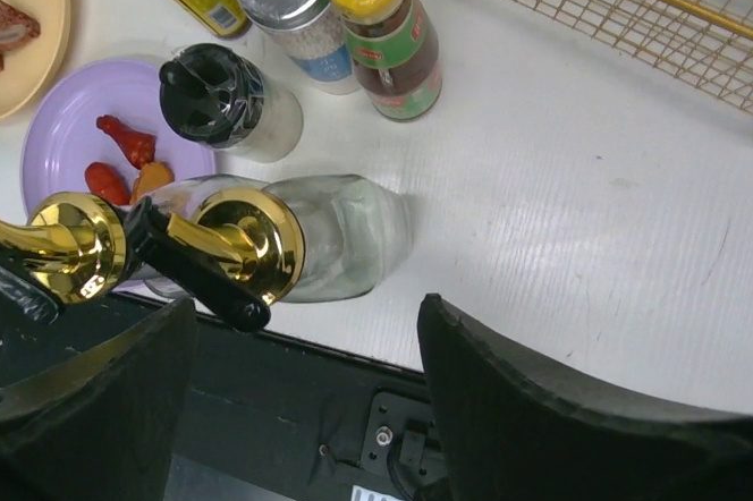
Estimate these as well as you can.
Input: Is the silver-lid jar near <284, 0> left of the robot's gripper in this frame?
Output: Yes
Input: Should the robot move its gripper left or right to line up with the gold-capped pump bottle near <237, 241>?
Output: left
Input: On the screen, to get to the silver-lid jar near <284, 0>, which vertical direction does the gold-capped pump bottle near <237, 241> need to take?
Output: up
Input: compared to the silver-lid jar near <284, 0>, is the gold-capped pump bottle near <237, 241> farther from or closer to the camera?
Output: closer
